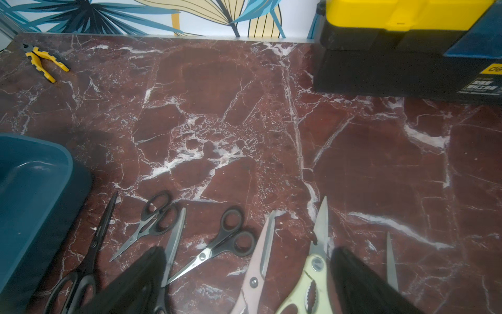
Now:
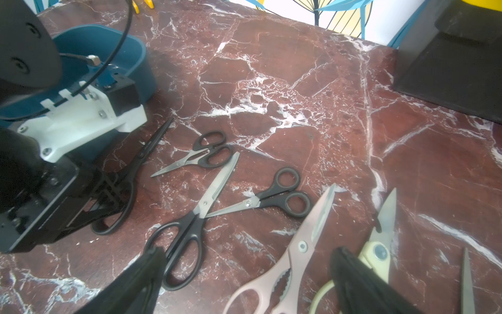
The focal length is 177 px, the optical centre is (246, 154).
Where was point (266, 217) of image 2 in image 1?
[221, 263]
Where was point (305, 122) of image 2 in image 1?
[240, 154]
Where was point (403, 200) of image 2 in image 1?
[334, 204]
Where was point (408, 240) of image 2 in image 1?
[342, 240]
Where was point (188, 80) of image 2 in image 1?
[122, 145]
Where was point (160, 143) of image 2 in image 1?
[111, 223]
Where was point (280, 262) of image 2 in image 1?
[238, 301]
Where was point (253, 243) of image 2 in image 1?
[213, 291]
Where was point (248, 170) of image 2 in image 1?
[197, 222]
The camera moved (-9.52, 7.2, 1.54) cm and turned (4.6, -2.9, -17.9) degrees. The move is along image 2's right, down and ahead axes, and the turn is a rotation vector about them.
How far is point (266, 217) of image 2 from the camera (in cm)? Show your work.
Match in image 1: (221, 263)
Lens distortion: small, but non-square pixels can throw off triangulation
Estimated depth ≈ 22.5 cm
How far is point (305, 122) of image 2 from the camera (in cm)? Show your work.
Match in image 1: (240, 154)
Lens distortion: small
Without the rotation = (240, 154) rotated by (-4.6, 2.9, 17.9) degrees = (247, 168)
Shift in x = 247 − 305 = -58 px
Pixels from centre = 247 − 246 = 1 px
Depth = (focal length × move right − pixels from centre × move ahead) ÷ shift = (177 × (-9.52) − 1 × 1.54) ÷ (-58) = (-1685.04 − 1.54) ÷ (-58) = -1686.58 ÷ (-58) = 29.1 cm
